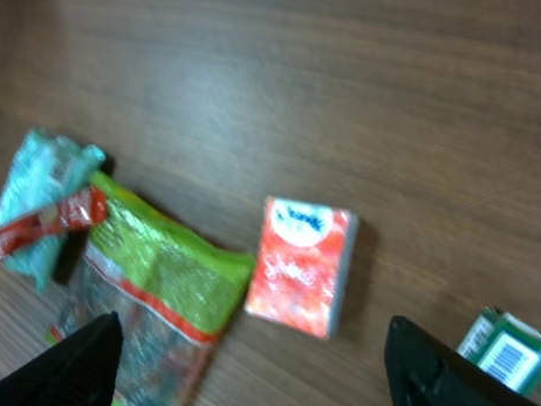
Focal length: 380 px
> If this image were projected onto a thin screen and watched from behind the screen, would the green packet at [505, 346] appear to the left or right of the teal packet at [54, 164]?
left
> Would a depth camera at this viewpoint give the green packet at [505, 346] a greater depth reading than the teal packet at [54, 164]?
no
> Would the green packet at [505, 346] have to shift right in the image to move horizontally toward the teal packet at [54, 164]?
no
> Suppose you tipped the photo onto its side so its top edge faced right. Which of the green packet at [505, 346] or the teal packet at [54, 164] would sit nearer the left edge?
the green packet
